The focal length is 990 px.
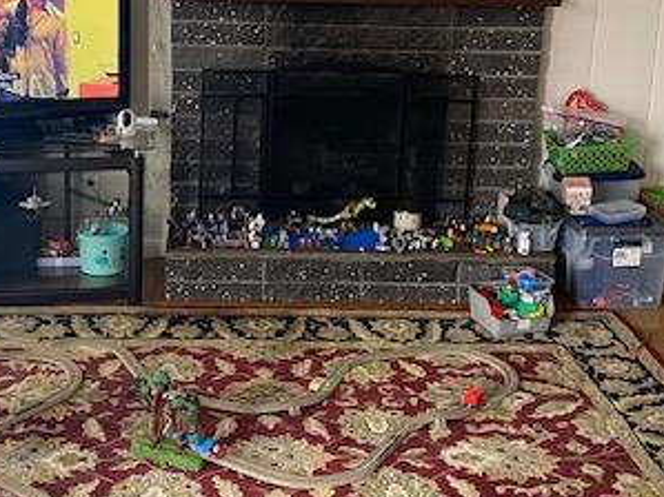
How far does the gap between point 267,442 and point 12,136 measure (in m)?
1.77

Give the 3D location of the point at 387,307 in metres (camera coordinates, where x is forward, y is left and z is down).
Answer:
(3.99, -0.22, 0.23)

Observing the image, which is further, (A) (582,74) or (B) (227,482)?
(A) (582,74)

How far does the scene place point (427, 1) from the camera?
3.98 metres

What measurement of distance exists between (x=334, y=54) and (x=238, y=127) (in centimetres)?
52

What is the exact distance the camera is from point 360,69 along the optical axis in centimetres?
416

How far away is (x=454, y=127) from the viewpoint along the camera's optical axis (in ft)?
14.2

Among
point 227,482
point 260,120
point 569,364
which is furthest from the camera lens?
point 260,120

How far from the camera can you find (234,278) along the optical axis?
3931 mm

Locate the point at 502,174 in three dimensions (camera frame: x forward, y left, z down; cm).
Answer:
(440, -75, -33)

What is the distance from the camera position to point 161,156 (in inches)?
170

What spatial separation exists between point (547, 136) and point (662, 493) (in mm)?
1981

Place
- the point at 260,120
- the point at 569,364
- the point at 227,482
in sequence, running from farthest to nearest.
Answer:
the point at 260,120 → the point at 569,364 → the point at 227,482

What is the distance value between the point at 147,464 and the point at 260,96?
1.89 m

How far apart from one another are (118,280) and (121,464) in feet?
4.35

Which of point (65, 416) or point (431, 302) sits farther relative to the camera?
point (431, 302)

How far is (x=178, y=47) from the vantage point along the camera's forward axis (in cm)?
408

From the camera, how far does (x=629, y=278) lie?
4.11 m

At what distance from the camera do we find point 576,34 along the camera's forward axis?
4.35m

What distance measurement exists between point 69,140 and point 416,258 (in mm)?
1469

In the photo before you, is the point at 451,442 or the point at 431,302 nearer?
the point at 451,442

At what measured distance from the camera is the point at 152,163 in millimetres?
4335

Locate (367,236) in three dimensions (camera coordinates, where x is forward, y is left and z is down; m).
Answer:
(4.09, -0.14, -0.05)
